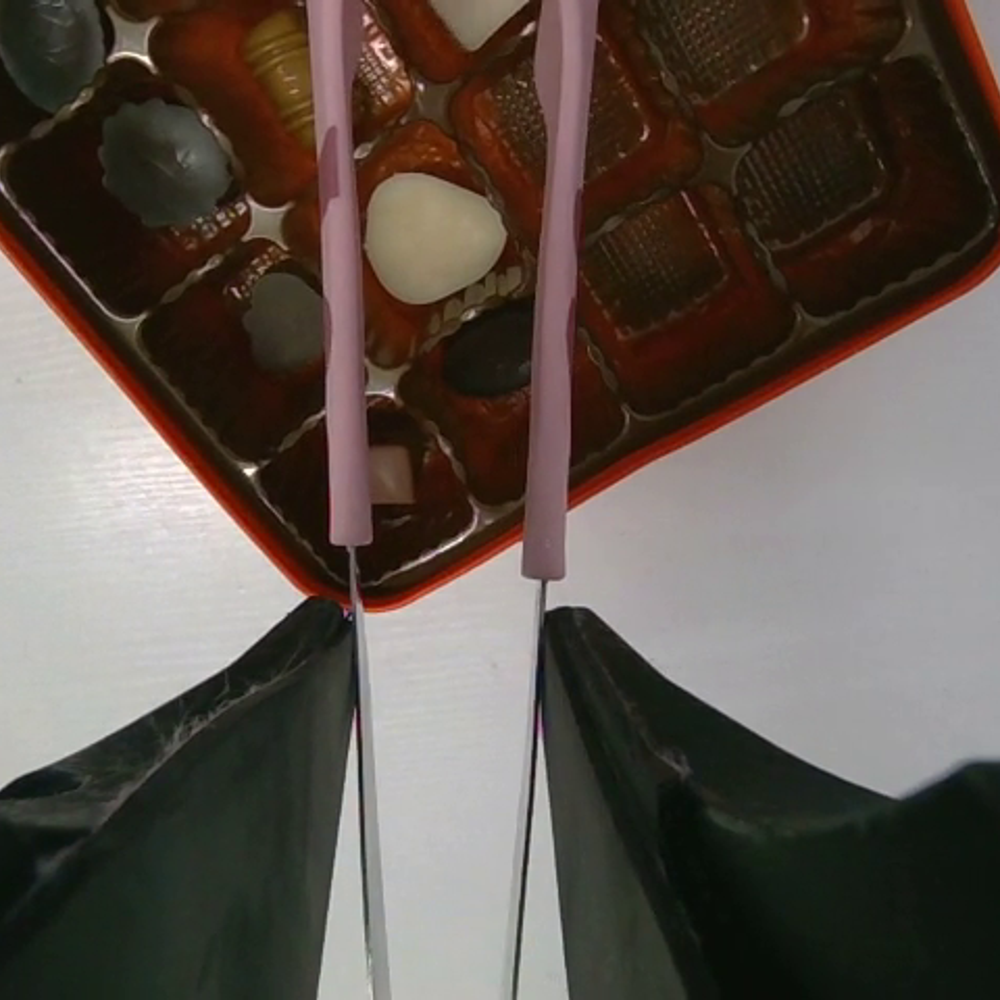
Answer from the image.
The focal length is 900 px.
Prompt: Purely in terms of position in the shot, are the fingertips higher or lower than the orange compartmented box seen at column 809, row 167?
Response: The fingertips are lower in the shot.

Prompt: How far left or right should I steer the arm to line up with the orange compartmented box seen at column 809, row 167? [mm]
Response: It comes to 78 mm to the right.

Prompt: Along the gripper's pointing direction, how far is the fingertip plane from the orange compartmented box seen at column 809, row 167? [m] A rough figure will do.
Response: That'd be 0.10 m.

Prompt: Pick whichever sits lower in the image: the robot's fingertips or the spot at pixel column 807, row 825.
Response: In the image, the spot at pixel column 807, row 825 appears lower than the robot's fingertips.

